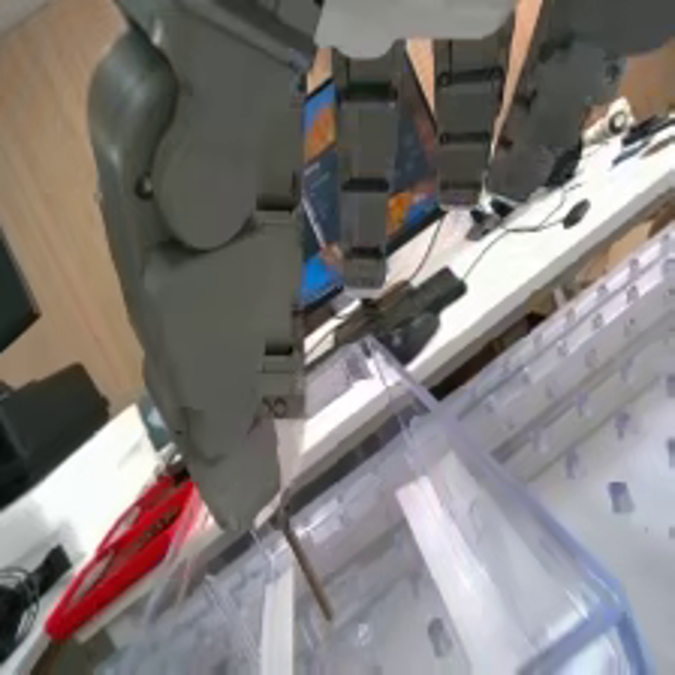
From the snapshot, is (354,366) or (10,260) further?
(10,260)

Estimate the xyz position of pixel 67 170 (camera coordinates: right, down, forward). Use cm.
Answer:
(-161.9, -73.8, 241.7)

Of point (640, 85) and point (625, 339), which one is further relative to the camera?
point (640, 85)

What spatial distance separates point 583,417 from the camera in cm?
19.1

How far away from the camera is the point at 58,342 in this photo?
8.221ft

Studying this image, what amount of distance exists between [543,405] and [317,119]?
817 mm

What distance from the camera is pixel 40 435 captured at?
84.6 centimetres

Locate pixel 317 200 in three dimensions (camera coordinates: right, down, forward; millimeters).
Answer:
(-53, -227, 917)

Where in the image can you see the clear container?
[561,531]

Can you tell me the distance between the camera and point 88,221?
8.071 ft

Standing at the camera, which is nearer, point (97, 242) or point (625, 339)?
point (625, 339)

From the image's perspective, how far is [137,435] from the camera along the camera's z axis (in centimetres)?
108.6

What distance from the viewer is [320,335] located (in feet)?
3.62

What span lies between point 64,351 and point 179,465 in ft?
7.38

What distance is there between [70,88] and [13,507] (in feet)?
7.46

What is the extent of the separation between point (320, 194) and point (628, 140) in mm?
626

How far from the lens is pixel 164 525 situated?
0.59m

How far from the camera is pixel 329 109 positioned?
0.91m
